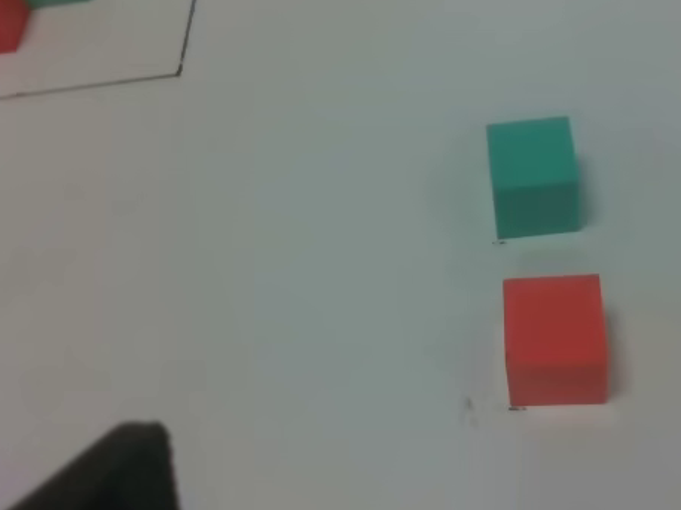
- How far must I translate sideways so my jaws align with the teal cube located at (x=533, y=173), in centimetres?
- Right: 3.7 cm
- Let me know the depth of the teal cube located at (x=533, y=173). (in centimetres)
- 39.5 cm
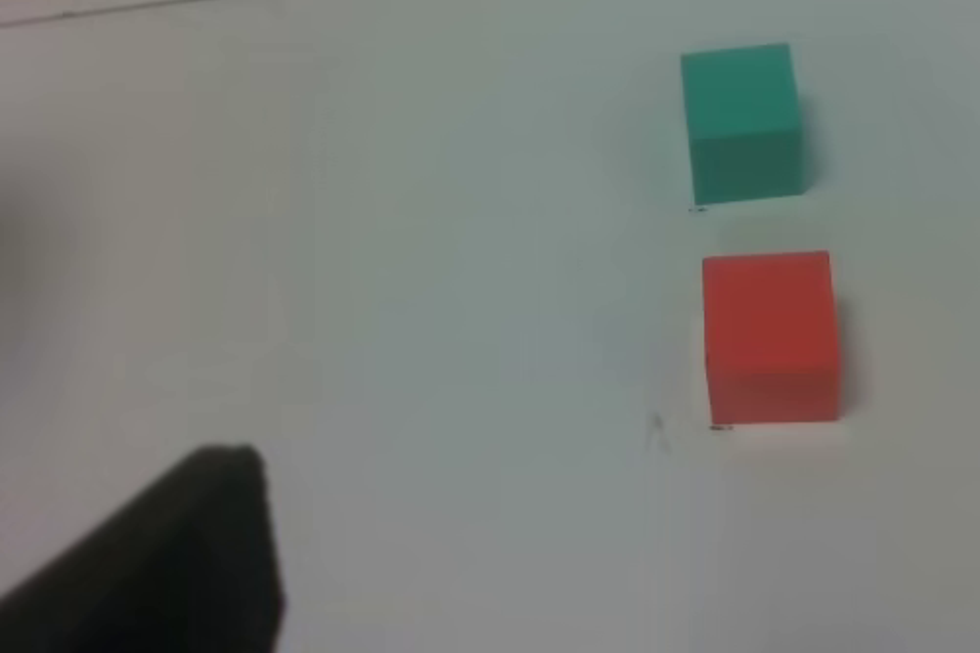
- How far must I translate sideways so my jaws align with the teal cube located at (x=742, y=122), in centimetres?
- Right: 3.7 cm
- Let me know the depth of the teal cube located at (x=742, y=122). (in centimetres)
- 39.3 cm
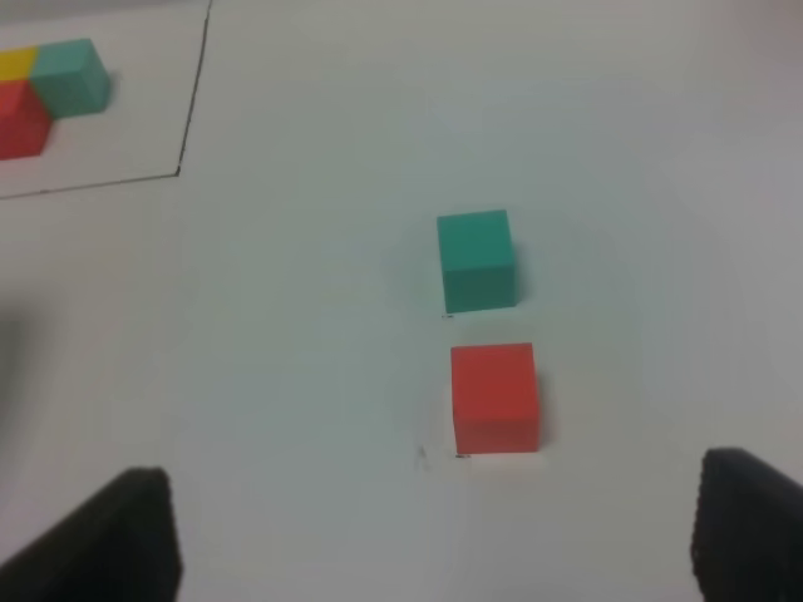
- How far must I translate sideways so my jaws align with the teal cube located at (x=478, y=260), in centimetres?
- Right: 3.8 cm
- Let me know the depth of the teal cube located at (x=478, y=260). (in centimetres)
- 39.3 cm
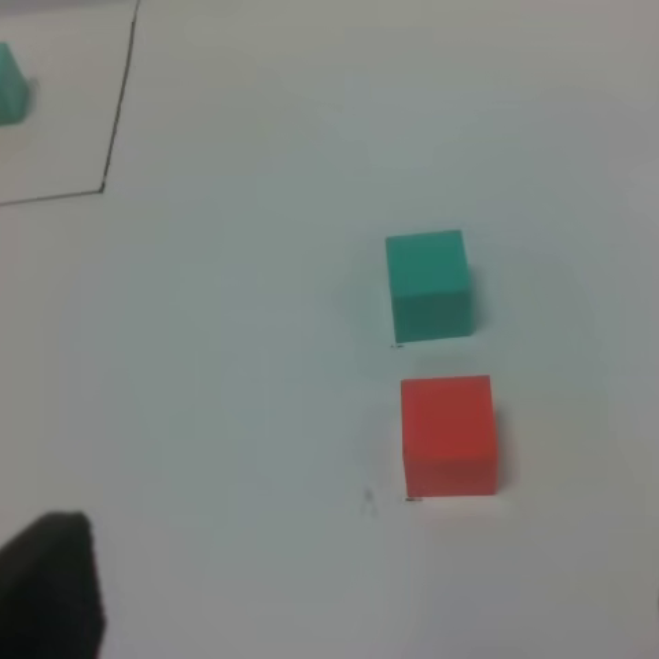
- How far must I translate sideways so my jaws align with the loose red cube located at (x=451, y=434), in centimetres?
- Right: 4.1 cm
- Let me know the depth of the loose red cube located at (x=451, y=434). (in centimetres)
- 34.2 cm
